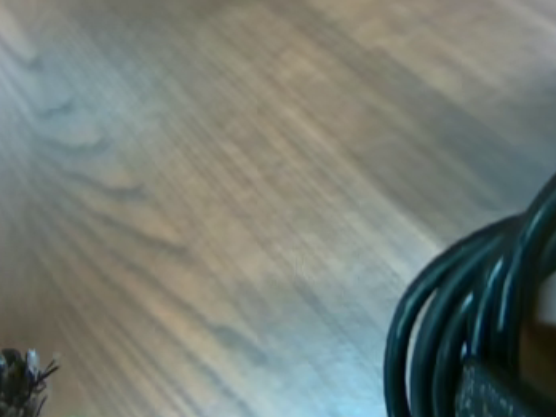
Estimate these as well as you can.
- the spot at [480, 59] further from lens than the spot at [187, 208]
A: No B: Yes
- A
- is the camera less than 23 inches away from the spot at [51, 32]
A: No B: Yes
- B
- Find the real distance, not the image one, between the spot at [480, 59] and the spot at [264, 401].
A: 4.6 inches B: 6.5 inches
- A
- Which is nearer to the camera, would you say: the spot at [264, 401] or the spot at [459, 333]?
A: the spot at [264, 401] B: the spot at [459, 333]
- B
